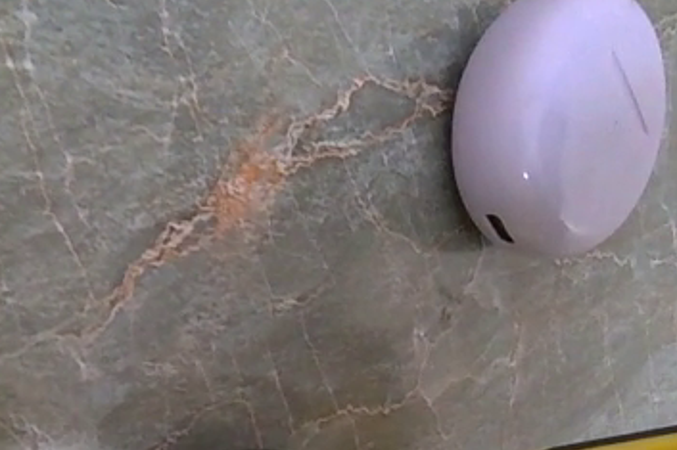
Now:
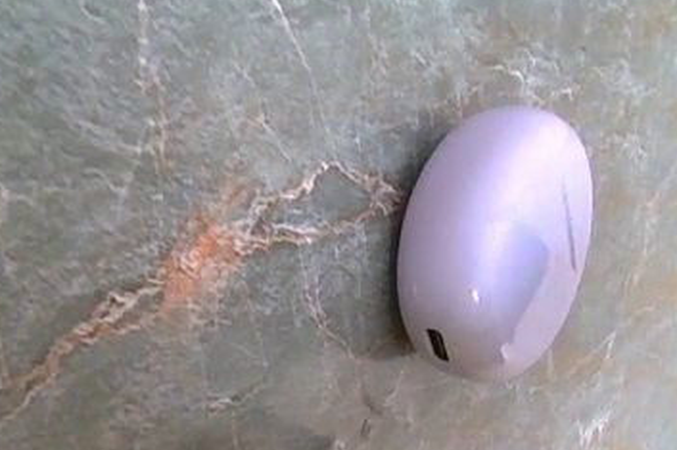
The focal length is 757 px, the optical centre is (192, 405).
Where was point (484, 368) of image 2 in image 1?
[555, 245]
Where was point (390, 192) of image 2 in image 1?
[436, 93]
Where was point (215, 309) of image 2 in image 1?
[268, 224]
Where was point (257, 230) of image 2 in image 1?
[298, 151]
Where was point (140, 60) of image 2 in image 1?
[164, 30]
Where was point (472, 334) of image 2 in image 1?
[529, 212]
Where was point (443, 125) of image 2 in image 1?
[490, 17]
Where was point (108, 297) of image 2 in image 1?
[167, 227]
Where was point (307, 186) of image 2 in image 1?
[343, 104]
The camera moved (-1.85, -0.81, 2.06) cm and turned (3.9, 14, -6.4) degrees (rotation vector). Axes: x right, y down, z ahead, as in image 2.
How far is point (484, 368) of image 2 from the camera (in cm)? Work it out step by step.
Same point in image 1: (555, 245)
Lens distortion: small
Corrected for the turn = (555, 245) rotated by (-3.9, -14, 6.4) degrees = (357, 337)
Disparity in x = 357 - 484 = -127 px
Pixels from centre = 357 - 192 = 165 px
Depth = (focal length * move right - pixels from centre * move ahead) / disparity = (757 * (-1.85) - 165 * 2.06) / (-127) = (-1400.45 - 339.9) / (-127) = -1740.35 / (-127) = 13.7 cm
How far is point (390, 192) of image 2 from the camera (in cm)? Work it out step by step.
Same point in image 1: (436, 93)
Lens distortion: small
Corrected for the turn = (436, 93) rotated by (-3.9, -14, 6.4) degrees = (268, 183)
Disparity in x = 268 - 390 = -122 px
Pixels from centre = 268 - 192 = 76 px
Depth = (focal length * move right - pixels from centre * move ahead) / disparity = (757 * (-1.85) - 76 * 2.06) / (-122) = (-1400.45 - 156.56) / (-122) = -1557.01 / (-122) = 12.8 cm
